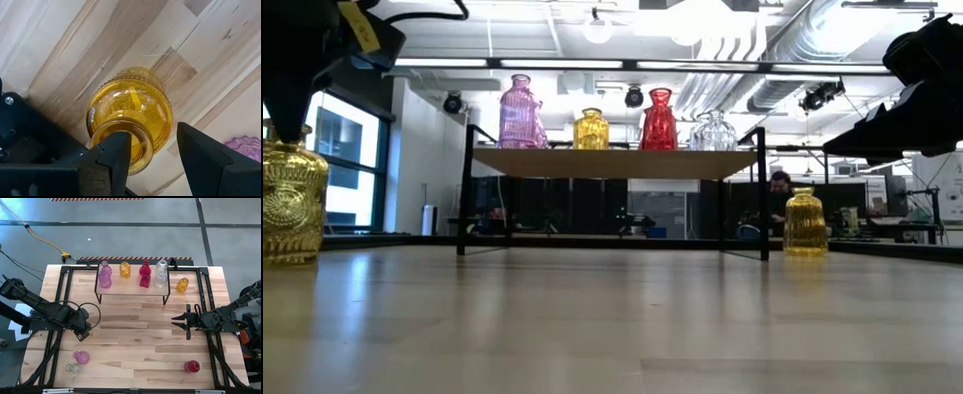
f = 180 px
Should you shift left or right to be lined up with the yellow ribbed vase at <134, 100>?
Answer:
left
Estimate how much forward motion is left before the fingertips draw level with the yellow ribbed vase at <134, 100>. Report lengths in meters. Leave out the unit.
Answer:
0.011
